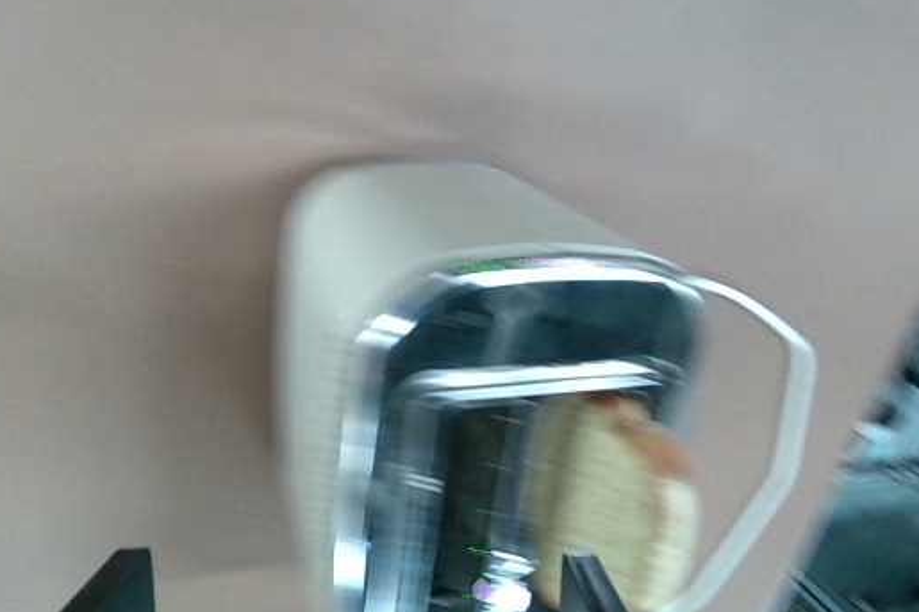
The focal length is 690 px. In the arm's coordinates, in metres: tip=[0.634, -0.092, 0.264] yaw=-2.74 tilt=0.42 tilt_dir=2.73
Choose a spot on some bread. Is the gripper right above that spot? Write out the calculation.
Bread: pixel (621, 502)
Spot straight below the gripper: (248, 243)
Offset right in the image ~ 0.120 m
Offset up in the image ~ -0.060 m
Image right, in the arm's axes = (cos(yaw), sin(yaw)) = (cos(-2.74), sin(-2.74)) = (-0.920, -0.391)
Image up, in the arm's axes = (-sin(yaw), cos(yaw)) = (0.391, -0.920)
Move = offset right * image right + offset up * image up = 0.120 * (-0.920, -0.391) + (-0.060) * (0.391, -0.920) = (-0.134, 0.008) m
Target = tip + move = (0.634, -0.092) + (-0.134, 0.008) = (0.500, -0.084) m
Length of the move = sqrt((-0.134)**2 + 0.008**2) = 0.134 m
Lined up (within 0.02 m)? 0.134 >= 0.02, so no
